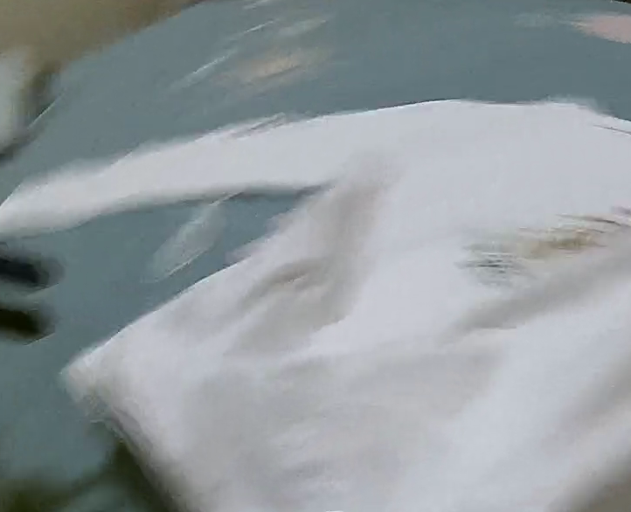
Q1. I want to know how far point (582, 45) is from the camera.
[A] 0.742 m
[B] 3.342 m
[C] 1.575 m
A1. [A] 0.742 m

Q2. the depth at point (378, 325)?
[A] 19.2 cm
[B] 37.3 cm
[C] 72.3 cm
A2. [B] 37.3 cm

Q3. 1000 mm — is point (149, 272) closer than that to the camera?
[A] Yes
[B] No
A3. [A] Yes

